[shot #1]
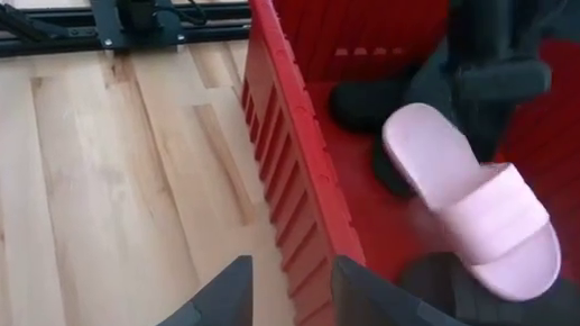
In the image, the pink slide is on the right.
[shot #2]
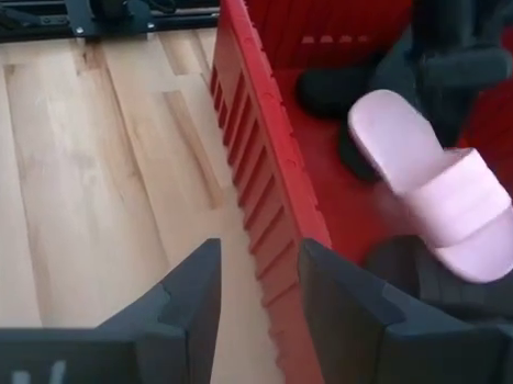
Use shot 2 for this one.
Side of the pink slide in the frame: right.
